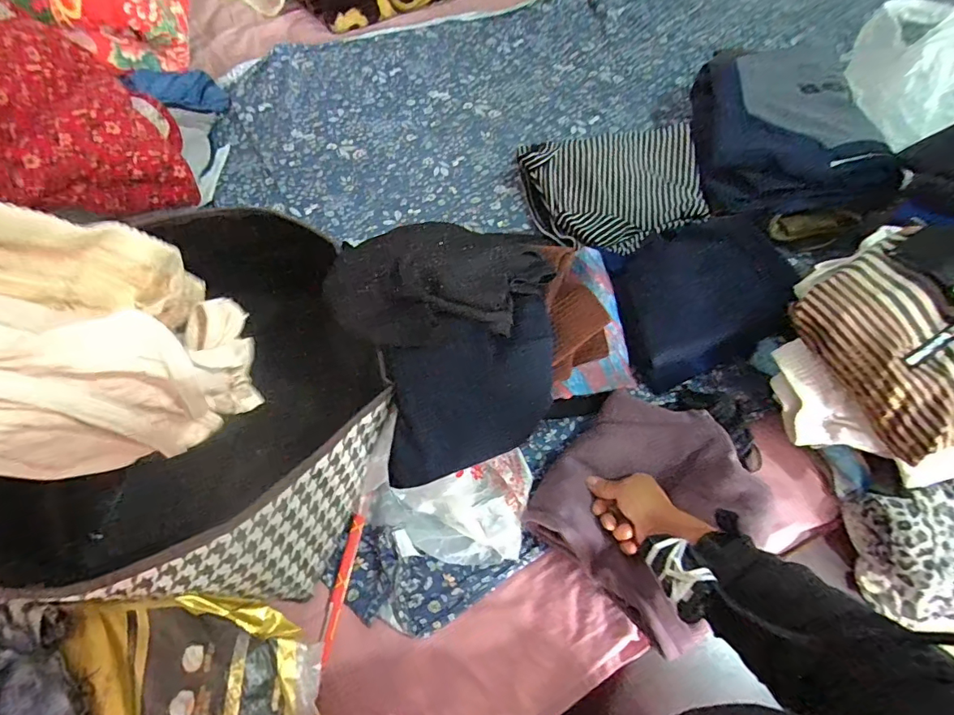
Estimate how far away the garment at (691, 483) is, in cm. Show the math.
Endpoints: (532, 493), (692, 643)
True size ≈ 25.0 cm
Size in the image = √((692 − 532)² + (643 − 493)²) = 219 px
Focal length ≈ 470 px
Distance = focal length × true size ÷ size in the image = 470 × 25.0 ÷ 219 = 53.7 cm
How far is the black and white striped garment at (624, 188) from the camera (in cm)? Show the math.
Endpoints: (528, 207), (700, 181)
True size ≈ 29.7 cm
Size in the image = √((700 − 528)² + (207 − 181)²) = 174 px
Distance = focal length × true size ÷ size in the image = 470 × 29.7 ÷ 174 = 80.2 cm
